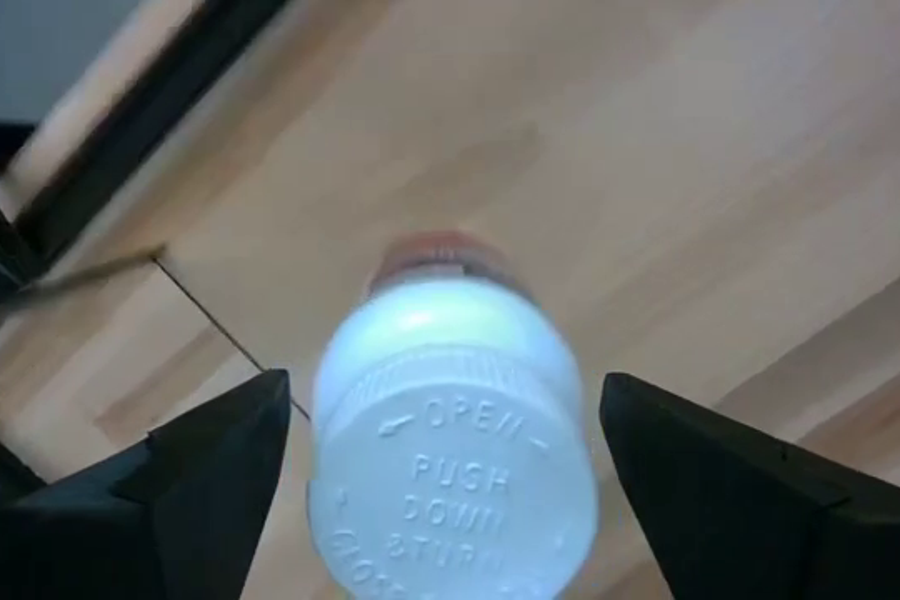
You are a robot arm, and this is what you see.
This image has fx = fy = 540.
Centering the claw on the small bottle means moving it 0.1 inches left and 0.3 inches down.
